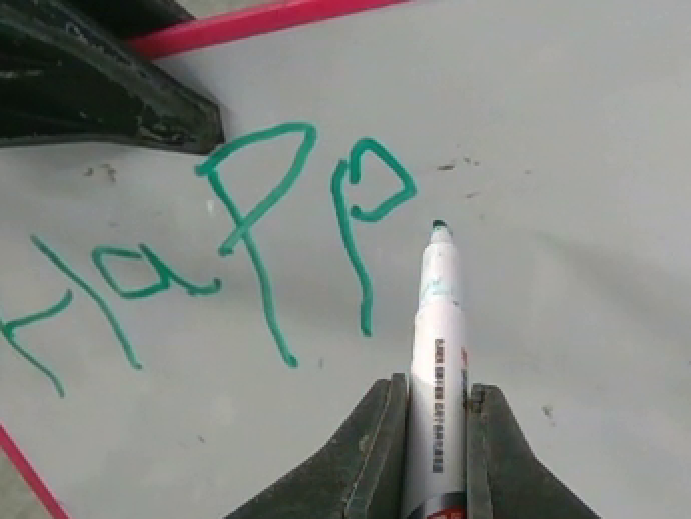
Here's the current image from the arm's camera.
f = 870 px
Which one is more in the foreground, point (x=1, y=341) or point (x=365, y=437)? Point (x=365, y=437)
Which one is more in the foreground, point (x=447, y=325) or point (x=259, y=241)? Point (x=447, y=325)
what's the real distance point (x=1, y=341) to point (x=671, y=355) About 21.1 centimetres
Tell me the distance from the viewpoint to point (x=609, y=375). About 23.1 centimetres
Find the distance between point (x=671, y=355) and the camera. About 22.1 centimetres
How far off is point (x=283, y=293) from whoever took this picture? About 25.1 centimetres
